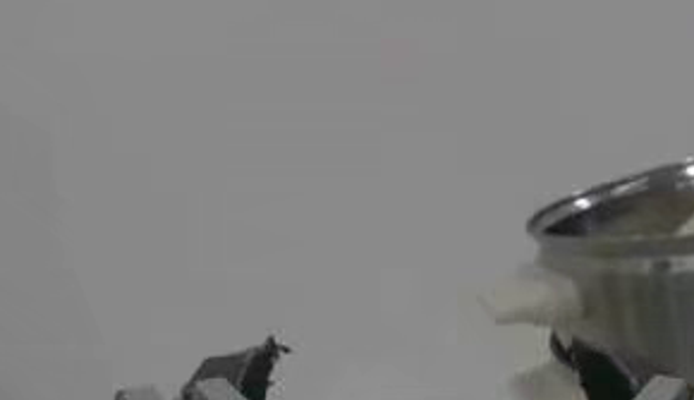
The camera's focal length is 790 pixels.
Input: How far is the point at (135, 39) away from the point at (403, 247)? Use centimetres. Round it. Leave out the unit.
Output: 30
Input: What's the depth to the point at (233, 183)? Use centimetres. Round it. Leave out the unit.
Output: 71
Input: Let me check the distance from the point at (281, 377) to the point at (582, 77). Use centimetres. Round it. Leave out the unit.
Output: 39
Input: Let me know the depth of the point at (111, 235). Use centimetres. Round it. Leave out the unit.
Output: 70
Input: What's the distance from my viewpoint to the point at (408, 200)? Use centimetres. Round it. Leave out the unit.
Output: 72
Input: does the point at (582, 77) exceed 31 cm in distance from the camera
True or false?
Output: True
